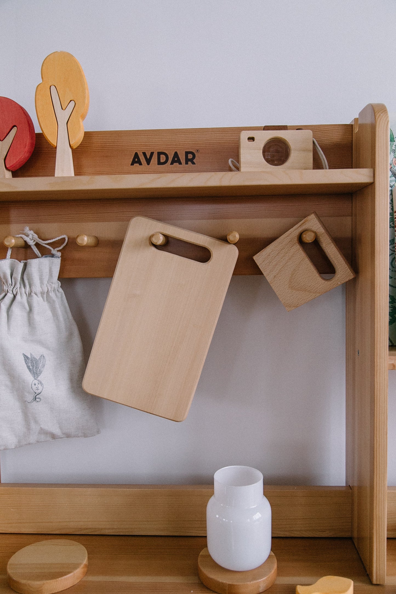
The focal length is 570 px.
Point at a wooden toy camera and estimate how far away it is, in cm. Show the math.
Pixel: (275, 150)
Opposite edges: (239, 151), (312, 148)
Span in pixels = √((312 − 239)² + (151 − 148)²) = 73 px
Actual span ≈ 9.9 cm
Depth = focal length × actual span ÷ span in pixels = 570 × 9.9 ÷ 73 = 77.3 cm
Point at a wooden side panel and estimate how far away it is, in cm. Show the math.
Pixel: (367, 346)
Opposite edges: (371, 578), (375, 104)
Span in pixels = √((375 − 371)² + (578 − 104)²) = 474 px
Actual span ≈ 62.1 cm
Depth = focal length × actual span ÷ span in pixels = 570 × 62.1 ÷ 474 = 74.7 cm
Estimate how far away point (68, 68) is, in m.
0.786
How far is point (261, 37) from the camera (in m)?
0.866
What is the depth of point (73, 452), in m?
0.922
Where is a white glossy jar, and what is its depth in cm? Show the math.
Pixel: (238, 520)
Opposite edges: (237, 466), (240, 571)
Span in pixels = √((240 − 237)² + (571 − 466)²) = 105 px
Actual span ≈ 13.8 cm
Depth = focal length × actual span ÷ span in pixels = 570 × 13.8 ÷ 105 = 74.9 cm
